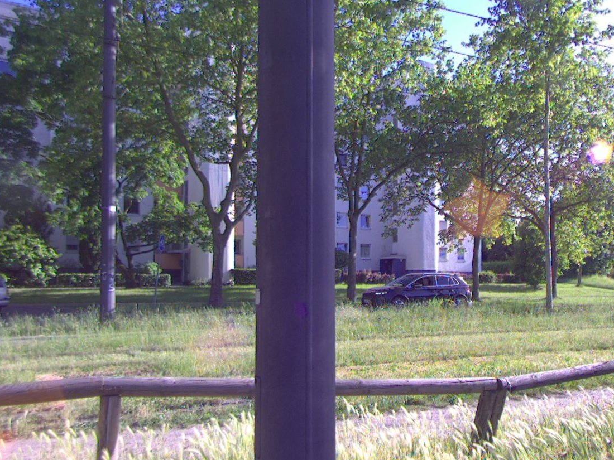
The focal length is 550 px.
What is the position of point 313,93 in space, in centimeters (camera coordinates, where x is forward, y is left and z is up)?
(216, -3, 50)

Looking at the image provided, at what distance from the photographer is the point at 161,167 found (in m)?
28.8

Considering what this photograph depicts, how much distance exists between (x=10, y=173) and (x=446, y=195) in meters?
25.4

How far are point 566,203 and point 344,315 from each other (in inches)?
1163

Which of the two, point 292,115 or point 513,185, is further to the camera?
point 513,185

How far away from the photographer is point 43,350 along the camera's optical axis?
9600 mm

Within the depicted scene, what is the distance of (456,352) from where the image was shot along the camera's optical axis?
8912 millimetres

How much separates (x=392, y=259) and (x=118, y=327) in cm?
4255

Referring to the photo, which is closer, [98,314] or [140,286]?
[98,314]

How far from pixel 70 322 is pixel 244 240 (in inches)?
376

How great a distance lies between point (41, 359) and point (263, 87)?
7.82 meters

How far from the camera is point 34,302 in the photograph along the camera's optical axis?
23.0 meters

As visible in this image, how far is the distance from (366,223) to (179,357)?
151 ft

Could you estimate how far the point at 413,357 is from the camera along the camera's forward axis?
8271 mm

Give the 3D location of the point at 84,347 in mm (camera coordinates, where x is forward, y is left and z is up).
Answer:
(10008, 3824, -1981)

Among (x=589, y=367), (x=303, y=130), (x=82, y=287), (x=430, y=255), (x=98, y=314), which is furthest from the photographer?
(x=430, y=255)

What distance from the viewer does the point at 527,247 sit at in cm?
4770

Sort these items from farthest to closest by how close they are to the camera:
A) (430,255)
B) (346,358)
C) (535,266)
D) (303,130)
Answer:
(430,255), (535,266), (346,358), (303,130)

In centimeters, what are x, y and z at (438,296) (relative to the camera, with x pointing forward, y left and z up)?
(1770, -435, -210)

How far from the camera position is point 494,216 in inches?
1592

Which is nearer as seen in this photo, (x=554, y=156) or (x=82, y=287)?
(x=82, y=287)

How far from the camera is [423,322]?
13.2 m

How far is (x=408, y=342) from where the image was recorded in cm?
952
